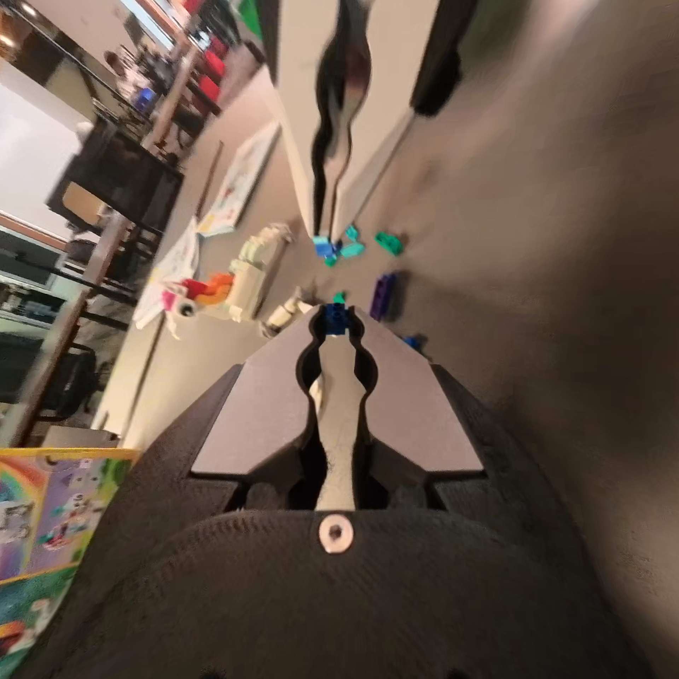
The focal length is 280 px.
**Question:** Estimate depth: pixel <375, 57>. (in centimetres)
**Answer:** 11.6 cm

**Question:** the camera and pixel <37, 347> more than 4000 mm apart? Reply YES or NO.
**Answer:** NO

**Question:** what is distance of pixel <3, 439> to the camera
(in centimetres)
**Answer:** 174.7 cm

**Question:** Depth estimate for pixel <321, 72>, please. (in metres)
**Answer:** 0.123 m

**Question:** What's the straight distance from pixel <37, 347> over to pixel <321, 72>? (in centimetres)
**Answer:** 329.9 cm

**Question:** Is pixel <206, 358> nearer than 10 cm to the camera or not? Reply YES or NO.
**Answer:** NO

